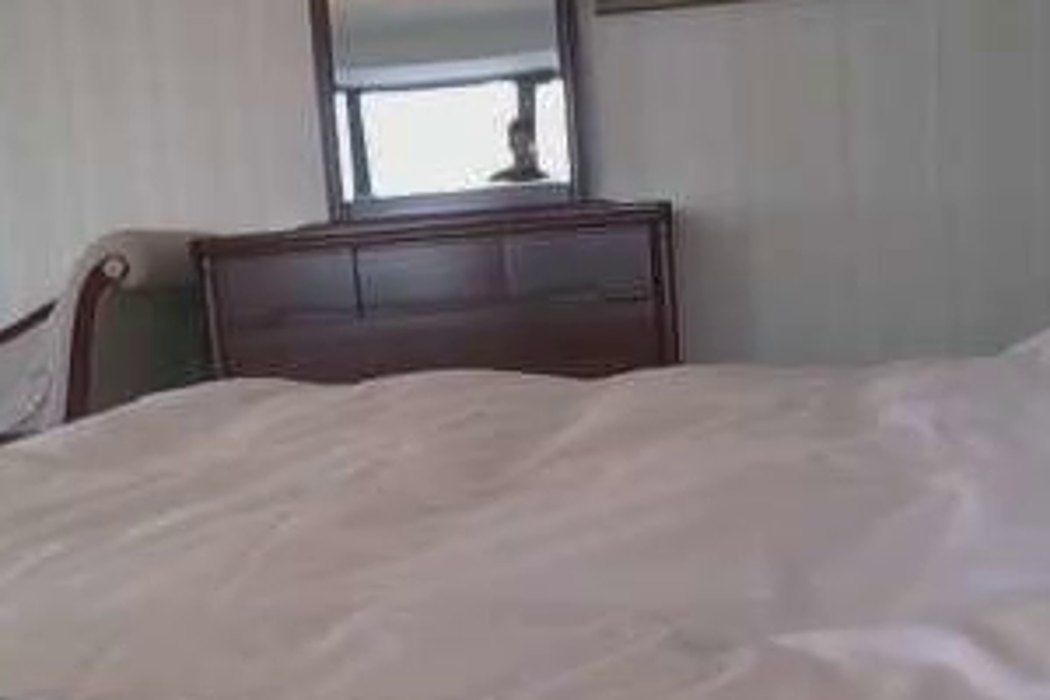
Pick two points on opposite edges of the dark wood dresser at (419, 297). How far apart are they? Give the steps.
Real size ≈ 114.9 cm
Opposite edges: (204, 309), (672, 285)
Size in the image = √((672 − 204)² + (309 − 285)²) = 469 px
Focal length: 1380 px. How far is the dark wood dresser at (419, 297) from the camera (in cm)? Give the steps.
Depth = focal length × real size / size in the image = 1380 × 114.9 / 469 = 338.1 cm
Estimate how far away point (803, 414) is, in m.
1.171
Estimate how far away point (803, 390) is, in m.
1.365
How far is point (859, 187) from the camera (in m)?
3.593
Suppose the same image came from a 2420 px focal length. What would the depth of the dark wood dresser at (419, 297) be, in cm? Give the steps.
Depth = focal length × real size / size in the image = 2420 × 114.9 / 469 = 592.9 cm
